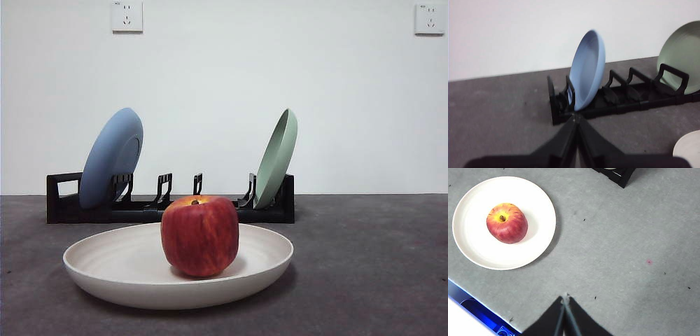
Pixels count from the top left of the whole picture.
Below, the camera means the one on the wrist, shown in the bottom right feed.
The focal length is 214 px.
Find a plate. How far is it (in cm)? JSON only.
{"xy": [473, 248], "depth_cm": 41.7}
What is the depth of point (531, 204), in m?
0.452
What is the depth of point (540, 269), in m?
0.424
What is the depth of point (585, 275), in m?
0.423
